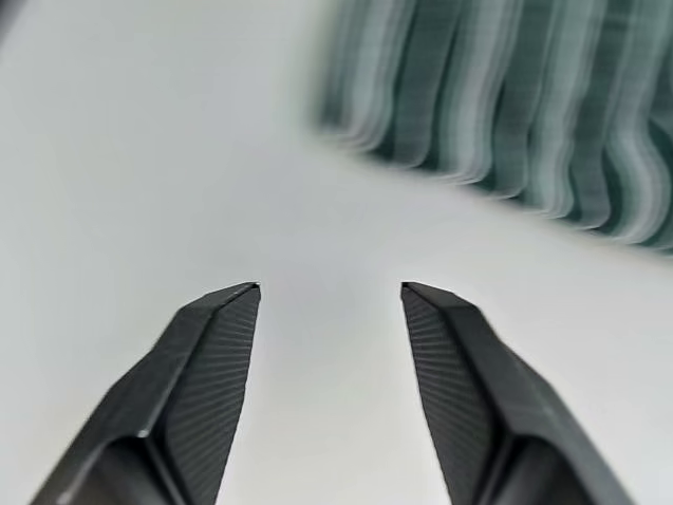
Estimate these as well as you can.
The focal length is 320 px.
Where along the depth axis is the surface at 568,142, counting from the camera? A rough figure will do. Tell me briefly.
Looks like 166 mm.
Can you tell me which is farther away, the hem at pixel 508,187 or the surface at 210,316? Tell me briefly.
The hem at pixel 508,187, by depth.
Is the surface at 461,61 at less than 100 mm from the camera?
No
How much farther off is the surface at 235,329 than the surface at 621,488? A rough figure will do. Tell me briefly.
Looks like 32 mm.
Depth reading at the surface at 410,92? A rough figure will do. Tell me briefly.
About 153 mm.
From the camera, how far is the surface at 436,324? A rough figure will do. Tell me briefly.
About 70 mm.
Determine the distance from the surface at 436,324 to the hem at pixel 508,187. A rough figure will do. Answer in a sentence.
The distance is about 126 mm.
